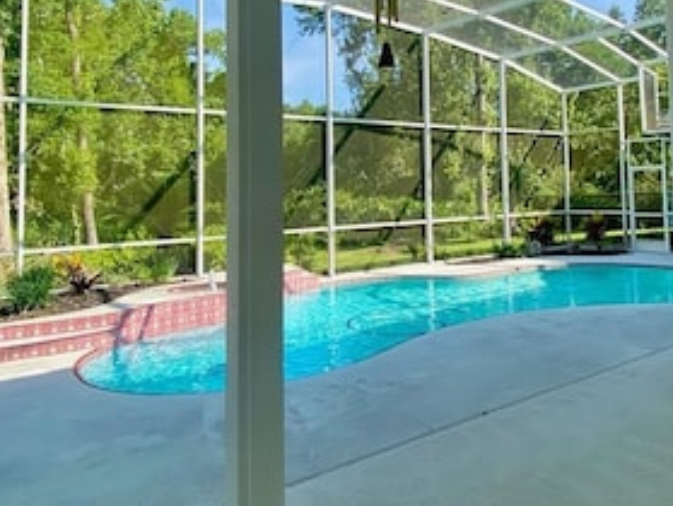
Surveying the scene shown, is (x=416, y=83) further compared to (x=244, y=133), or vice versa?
(x=416, y=83)

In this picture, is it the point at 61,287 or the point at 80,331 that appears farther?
the point at 61,287

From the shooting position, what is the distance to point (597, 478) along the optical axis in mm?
3080

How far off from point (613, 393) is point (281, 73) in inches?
116

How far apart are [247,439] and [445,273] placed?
8.23m

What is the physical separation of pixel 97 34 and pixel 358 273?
5.09m

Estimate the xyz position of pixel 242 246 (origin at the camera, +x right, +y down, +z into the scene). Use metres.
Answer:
(-0.35, -0.05, 2.87)

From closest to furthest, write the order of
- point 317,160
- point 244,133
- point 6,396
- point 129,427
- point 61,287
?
point 244,133, point 129,427, point 6,396, point 61,287, point 317,160

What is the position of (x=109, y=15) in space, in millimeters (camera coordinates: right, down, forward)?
(-2816, -3099, 8849)

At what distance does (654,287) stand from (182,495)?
325 inches

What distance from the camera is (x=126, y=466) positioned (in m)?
3.95

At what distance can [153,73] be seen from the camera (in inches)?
363

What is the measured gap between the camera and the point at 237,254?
2.87m

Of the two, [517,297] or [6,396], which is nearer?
[6,396]

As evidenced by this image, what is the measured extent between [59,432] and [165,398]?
725 mm

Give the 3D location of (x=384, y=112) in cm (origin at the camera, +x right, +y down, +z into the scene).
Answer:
(87, -243, 1112)

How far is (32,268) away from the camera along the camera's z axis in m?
8.41

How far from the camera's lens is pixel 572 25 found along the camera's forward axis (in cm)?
977

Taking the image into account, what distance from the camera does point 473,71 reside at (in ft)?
39.0

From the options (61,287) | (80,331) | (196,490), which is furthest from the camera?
(61,287)

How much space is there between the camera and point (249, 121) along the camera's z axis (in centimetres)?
280

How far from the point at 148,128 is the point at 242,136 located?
6.93 m

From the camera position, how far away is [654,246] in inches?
491
